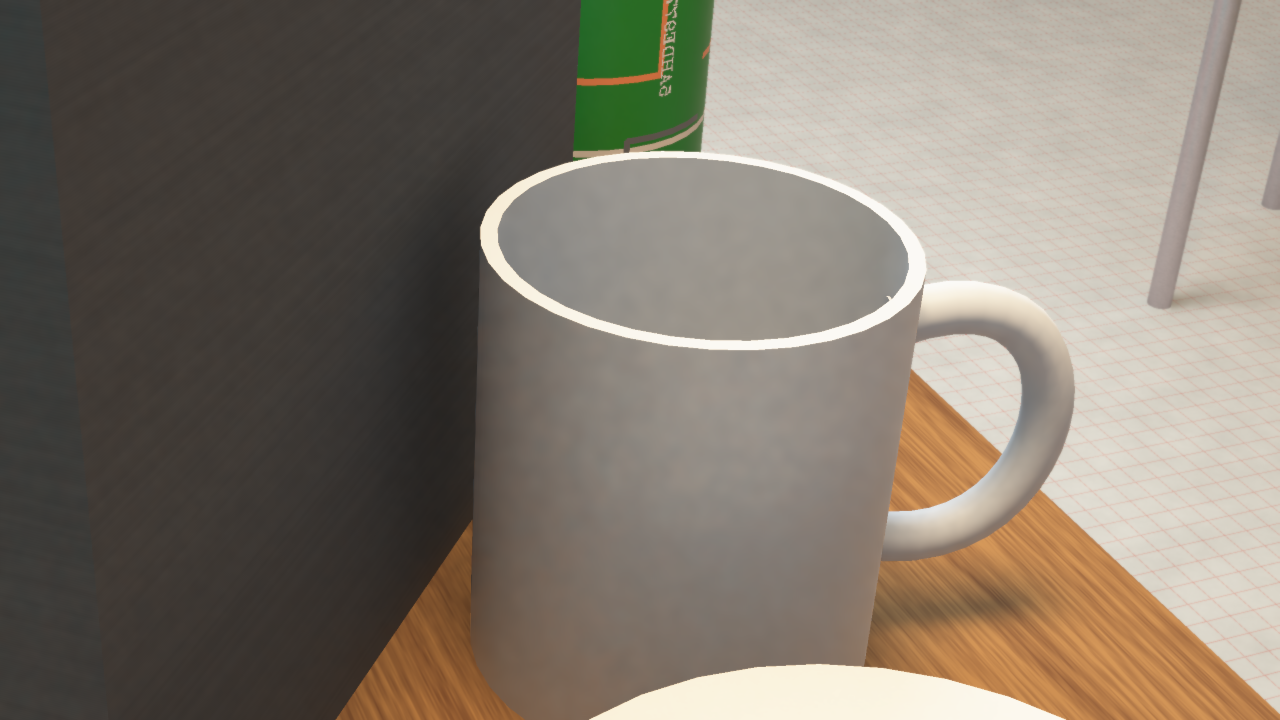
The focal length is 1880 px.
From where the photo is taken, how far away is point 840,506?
0.322 m

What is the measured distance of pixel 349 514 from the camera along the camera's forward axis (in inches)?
12.97

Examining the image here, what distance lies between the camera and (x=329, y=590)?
32.7cm

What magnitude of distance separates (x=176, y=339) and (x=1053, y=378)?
17.2cm

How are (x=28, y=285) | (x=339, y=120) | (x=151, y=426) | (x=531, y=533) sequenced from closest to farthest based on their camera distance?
(x=28, y=285)
(x=151, y=426)
(x=339, y=120)
(x=531, y=533)

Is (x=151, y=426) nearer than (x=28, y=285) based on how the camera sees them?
No

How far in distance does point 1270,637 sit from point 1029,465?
4.586ft

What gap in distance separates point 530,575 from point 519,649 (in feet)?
0.058

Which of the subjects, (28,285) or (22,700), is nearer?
(28,285)

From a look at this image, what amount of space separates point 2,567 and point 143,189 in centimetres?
5.5

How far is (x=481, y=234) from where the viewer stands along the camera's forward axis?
326mm

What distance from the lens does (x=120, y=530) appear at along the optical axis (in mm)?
248

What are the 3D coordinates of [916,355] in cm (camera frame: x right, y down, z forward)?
(30.4, -0.5, 206.2)

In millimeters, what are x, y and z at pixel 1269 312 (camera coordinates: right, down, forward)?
(741, -56, 2210)

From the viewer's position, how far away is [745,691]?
0.283 meters

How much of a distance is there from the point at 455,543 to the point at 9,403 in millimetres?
168

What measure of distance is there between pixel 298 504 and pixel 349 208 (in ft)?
0.160

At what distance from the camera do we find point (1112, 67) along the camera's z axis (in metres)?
2.909

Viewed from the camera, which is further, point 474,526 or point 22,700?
point 474,526

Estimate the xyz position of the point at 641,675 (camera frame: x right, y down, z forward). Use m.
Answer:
(0.000, 0.055, 0.329)

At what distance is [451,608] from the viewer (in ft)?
1.229

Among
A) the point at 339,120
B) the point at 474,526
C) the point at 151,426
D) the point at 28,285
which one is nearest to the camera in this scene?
the point at 28,285

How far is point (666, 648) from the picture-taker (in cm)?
32.5
